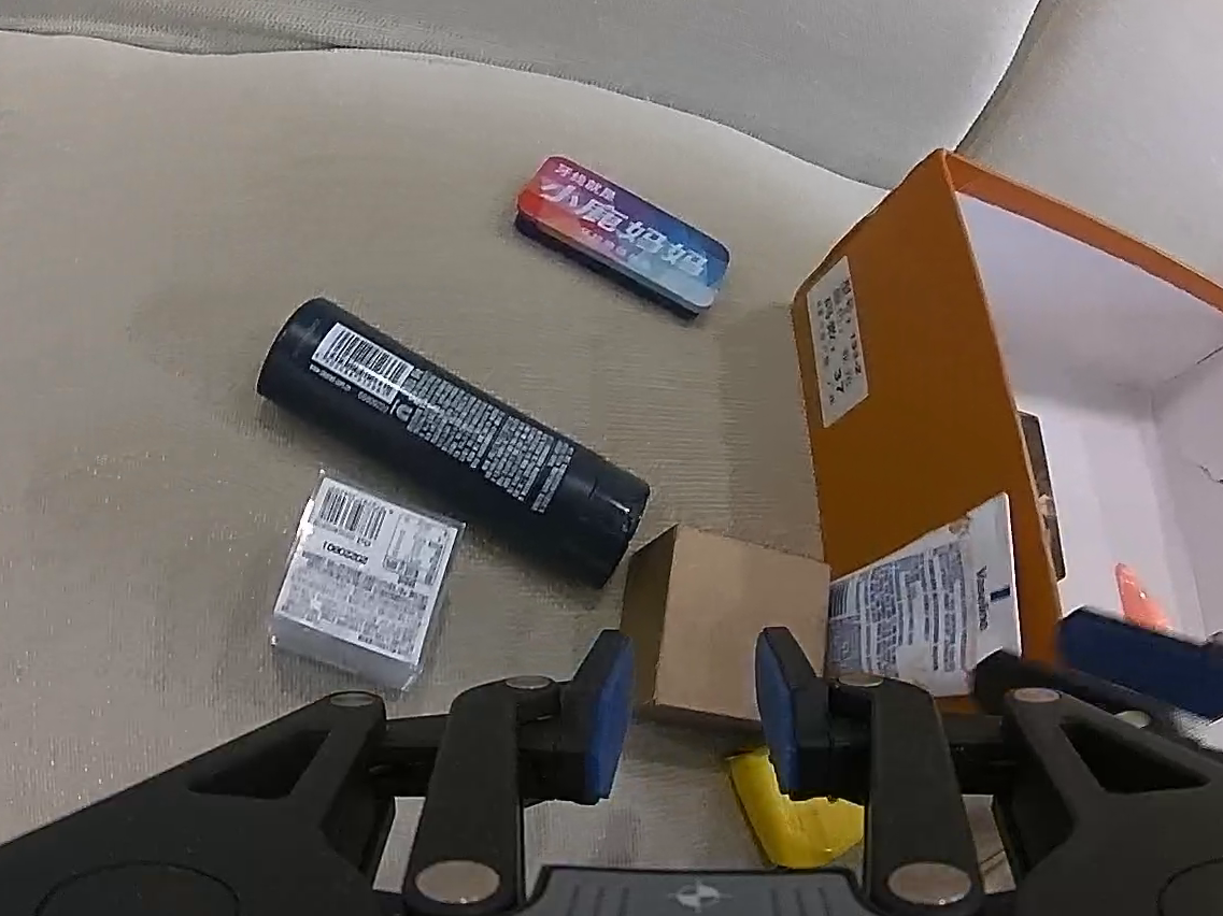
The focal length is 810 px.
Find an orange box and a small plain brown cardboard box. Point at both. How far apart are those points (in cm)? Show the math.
Orange box: pixel (982, 300), depth ≈ 24.3 cm
Small plain brown cardboard box: pixel (701, 596), depth ≈ 23.7 cm
Offset in the image plane ≈ 12.8 cm
Depth offset = 24.3 − 23.7 = 0.6 cm
Distance = √(offset in the image plane² + depth offset²) = √(12.8² + 0.6²) = 12.8 cm
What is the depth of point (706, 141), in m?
0.398
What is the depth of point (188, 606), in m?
0.194
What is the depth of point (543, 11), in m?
0.378
